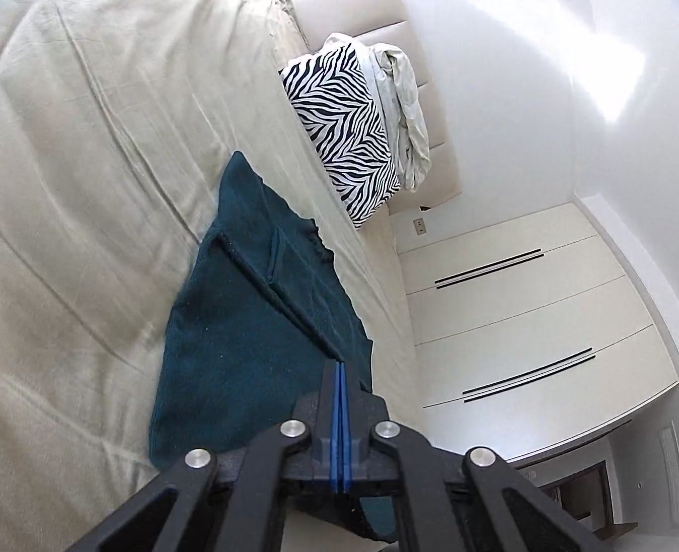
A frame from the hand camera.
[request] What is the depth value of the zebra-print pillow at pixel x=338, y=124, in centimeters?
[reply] approx. 88.4 centimeters
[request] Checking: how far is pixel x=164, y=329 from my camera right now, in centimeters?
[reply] approx. 22.0 centimeters
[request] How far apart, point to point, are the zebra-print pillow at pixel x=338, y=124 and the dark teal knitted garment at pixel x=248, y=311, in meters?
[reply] approx. 0.758 meters
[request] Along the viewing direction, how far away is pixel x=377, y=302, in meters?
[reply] approx. 0.974 meters
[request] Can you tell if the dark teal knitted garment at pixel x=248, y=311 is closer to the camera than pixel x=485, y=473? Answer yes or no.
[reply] no
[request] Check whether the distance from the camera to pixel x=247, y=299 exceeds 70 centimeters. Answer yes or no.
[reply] no
